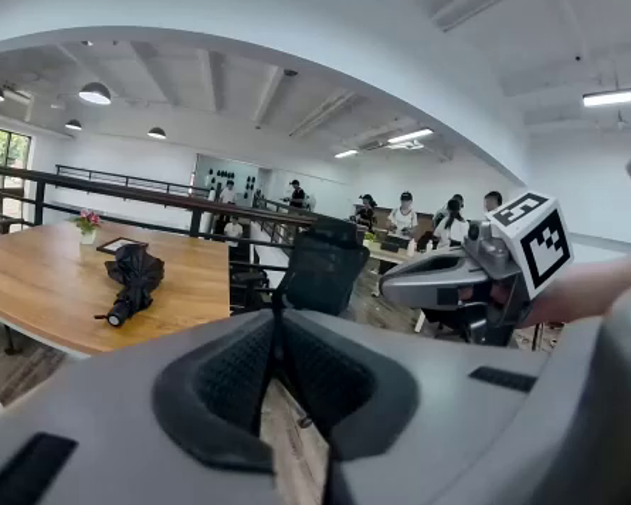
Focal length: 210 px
Query: Depth estimate for the umbrella, please. Use a full sentence.
Result: From where the picture was taken, the umbrella is about 1.5 feet away.
